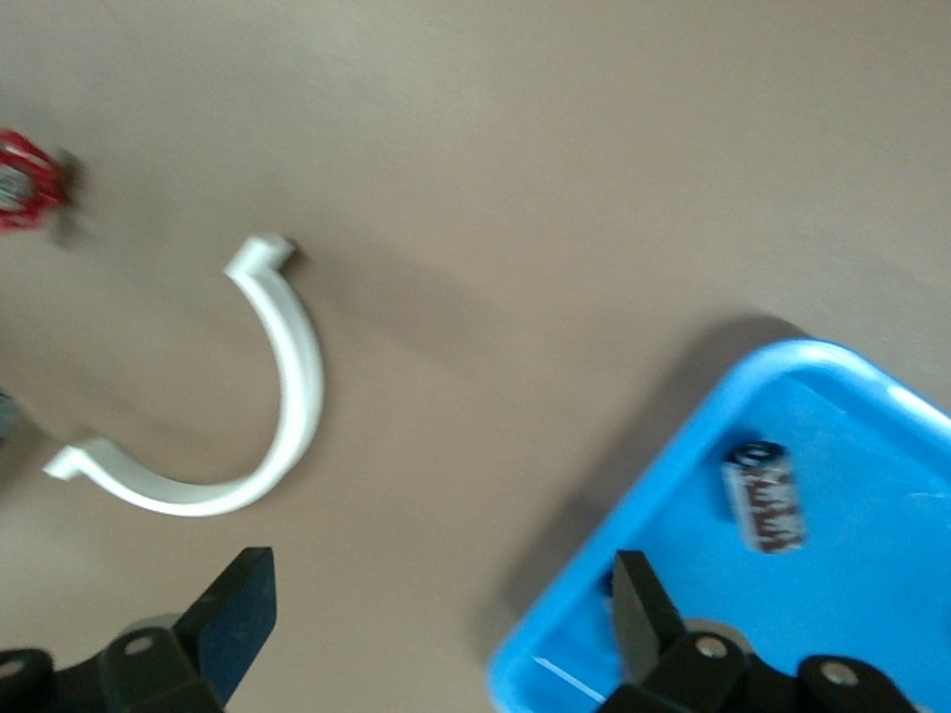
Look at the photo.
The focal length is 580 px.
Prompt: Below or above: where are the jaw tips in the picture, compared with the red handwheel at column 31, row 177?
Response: Below.

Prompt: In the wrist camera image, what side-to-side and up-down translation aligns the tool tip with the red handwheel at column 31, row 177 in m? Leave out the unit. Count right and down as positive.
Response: -0.219, -0.145

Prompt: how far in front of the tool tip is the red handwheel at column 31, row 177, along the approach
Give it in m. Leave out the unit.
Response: 0.141

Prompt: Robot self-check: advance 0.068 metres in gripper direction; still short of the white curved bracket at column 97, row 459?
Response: Yes.

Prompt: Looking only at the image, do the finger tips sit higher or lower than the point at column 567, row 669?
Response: Higher.

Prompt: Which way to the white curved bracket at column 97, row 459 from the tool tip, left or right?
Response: left

